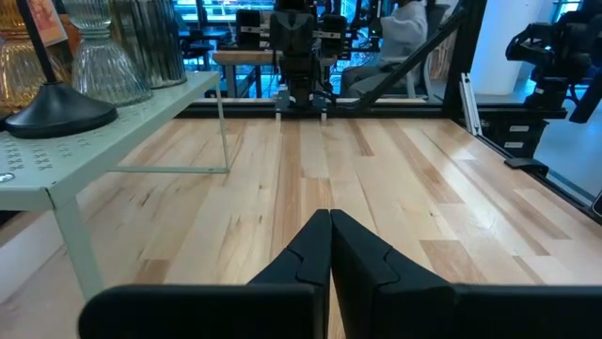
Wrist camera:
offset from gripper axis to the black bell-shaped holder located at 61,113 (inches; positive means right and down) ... [-7, -1]
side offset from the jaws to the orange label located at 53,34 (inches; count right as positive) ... -10
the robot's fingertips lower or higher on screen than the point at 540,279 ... higher
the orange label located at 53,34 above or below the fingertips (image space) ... above
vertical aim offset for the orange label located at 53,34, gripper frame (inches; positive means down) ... -3
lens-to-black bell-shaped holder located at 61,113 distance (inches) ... 8
